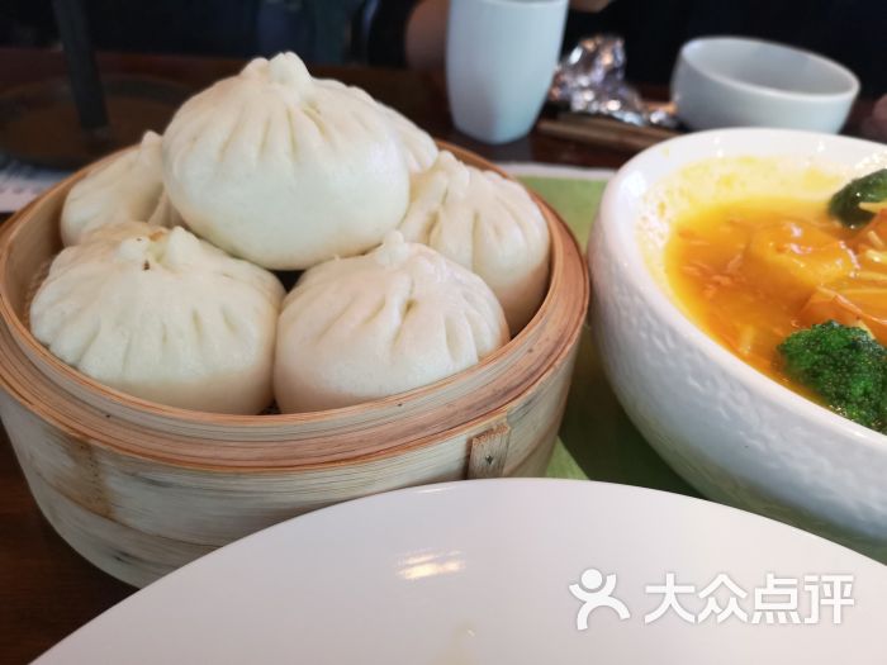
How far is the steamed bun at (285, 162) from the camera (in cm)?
22.0
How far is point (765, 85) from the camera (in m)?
0.458
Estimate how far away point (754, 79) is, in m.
0.458
